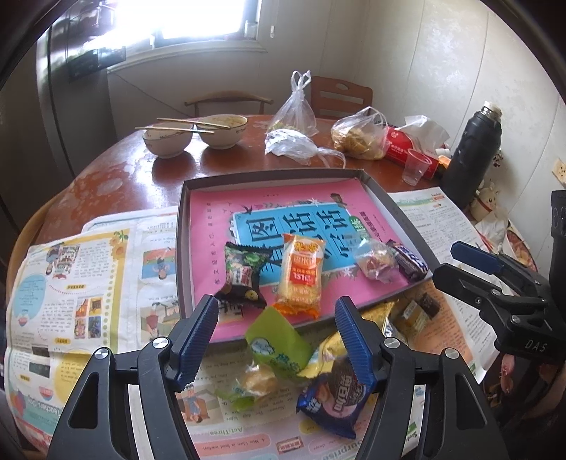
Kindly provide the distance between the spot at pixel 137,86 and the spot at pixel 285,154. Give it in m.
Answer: Around 1.146m, point to point.
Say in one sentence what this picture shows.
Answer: It shows black gripper fingers over a cluttered table with a tray of colourful packets on printed paper.
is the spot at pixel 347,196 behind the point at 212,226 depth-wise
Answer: yes
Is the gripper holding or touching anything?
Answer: The black fingers are close to some colourful packets, but it isn't clear that they are gripping any of them.
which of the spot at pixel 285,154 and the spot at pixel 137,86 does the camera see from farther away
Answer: It would be the spot at pixel 137,86.
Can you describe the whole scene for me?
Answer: A shiny brown table in a room with pale walls and a bright window is covered with printed sheets and a dark-rimmed tray that is pink and blue inside. Colourful packets lie in and in front of the tray, with bowls, chopsticks, plastic bags and a black flask further back. Black gripper fingers reach in from the bottom and the right.
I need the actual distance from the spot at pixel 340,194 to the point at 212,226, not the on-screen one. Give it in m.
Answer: Approximately 0.217m.
